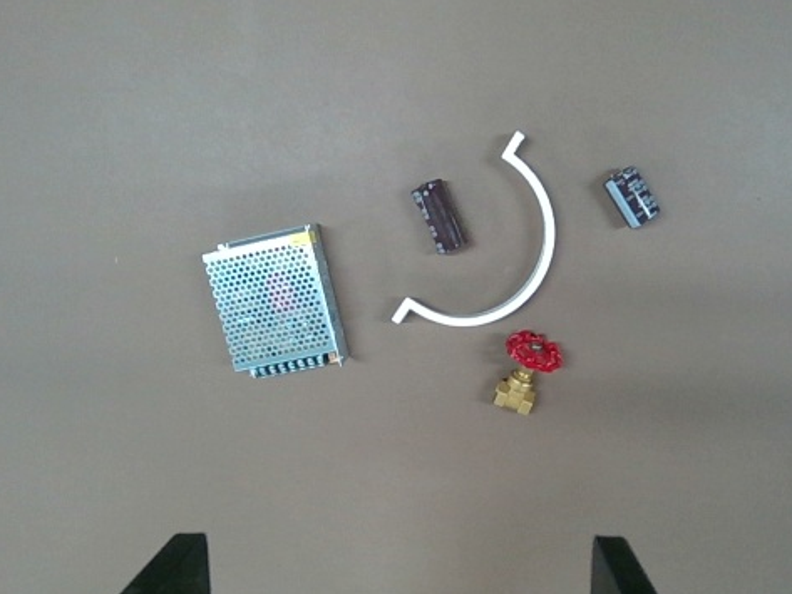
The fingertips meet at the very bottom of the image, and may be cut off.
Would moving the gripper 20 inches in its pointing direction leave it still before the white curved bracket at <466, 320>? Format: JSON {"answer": false}
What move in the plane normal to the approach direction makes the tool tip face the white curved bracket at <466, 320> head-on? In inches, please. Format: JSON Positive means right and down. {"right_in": 1.3, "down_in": -1.2}
